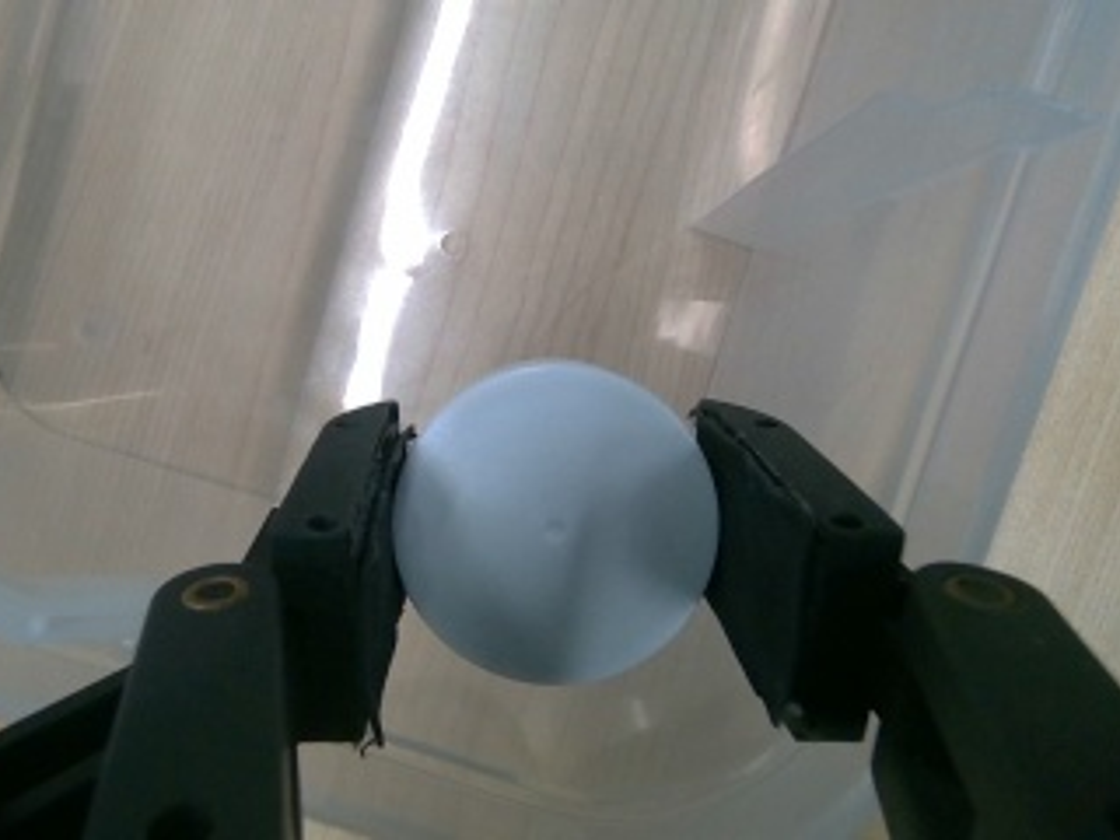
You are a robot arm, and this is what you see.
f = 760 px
> Am I right that the white disc is wider than 0.77 in? Yes or no?
yes
> Tell me the distance between the camera and the white disc.
approximately 3.3 in
